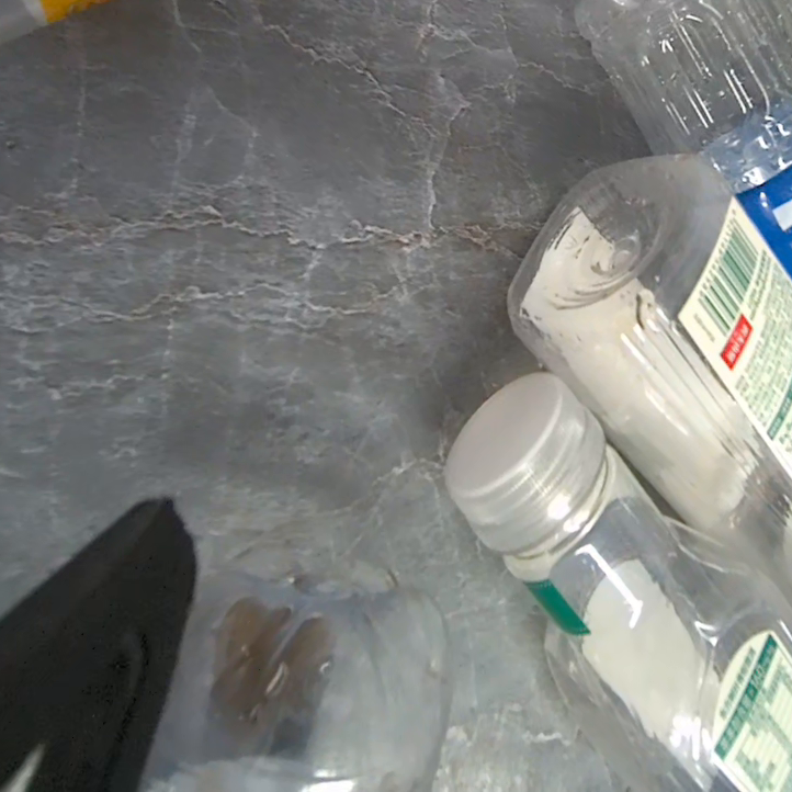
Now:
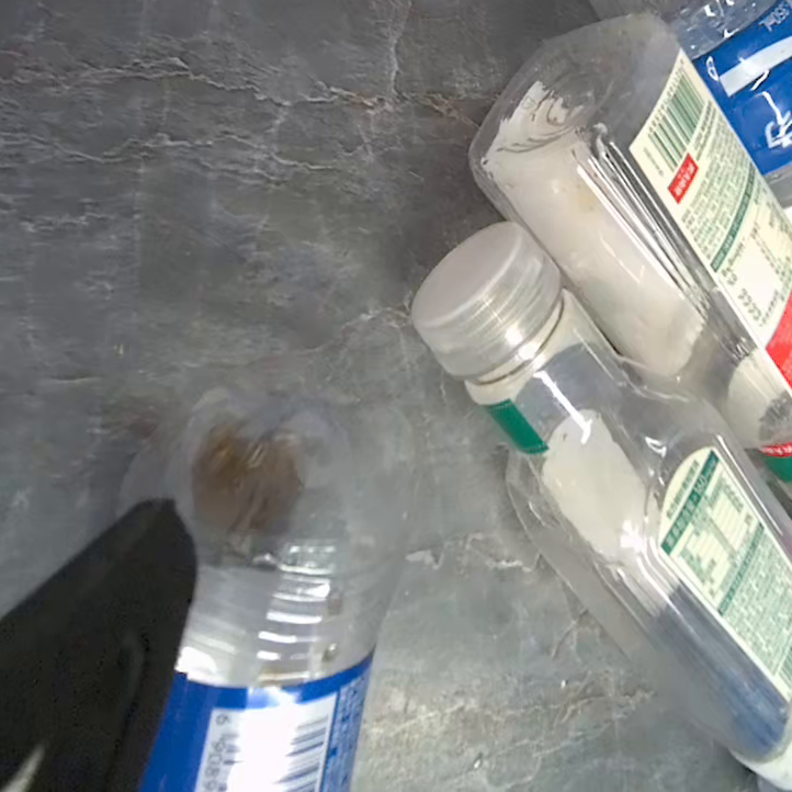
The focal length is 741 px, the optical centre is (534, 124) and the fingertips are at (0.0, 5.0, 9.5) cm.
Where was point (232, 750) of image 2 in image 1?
out of view
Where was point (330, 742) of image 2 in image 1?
out of view
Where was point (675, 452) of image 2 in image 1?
[728, 639]
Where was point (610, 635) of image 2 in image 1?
out of view
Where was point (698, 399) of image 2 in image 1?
[753, 568]
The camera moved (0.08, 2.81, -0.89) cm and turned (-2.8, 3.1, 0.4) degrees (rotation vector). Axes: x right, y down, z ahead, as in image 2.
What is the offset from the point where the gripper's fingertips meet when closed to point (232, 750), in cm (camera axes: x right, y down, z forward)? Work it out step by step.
Same point in image 1: out of view, so can't triangulate
Estimated depth: about 13.7 cm
Right of the camera: about -5.6 cm
Down from the camera: about 10.9 cm
Offset = (right, down, depth) - fingertips = (-5.6, 10.9, 13.7) - (0.0, 5.0, 9.5) = (-5.6, 5.9, 4.2) cm
If I closed now, would that point be between the fingertips? no
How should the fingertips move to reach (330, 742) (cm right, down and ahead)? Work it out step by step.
Same point in image 1: out of view, so can't triangulate
Estimated depth: about 14.7 cm
Right of the camera: about -4.1 cm
Down from the camera: about 11.5 cm
Offset = (right, down, depth) - fingertips = (-4.1, 11.5, 14.7) - (0.0, 5.0, 9.5) = (-4.1, 6.5, 5.2) cm
If I closed now, would that point be between the fingertips? no
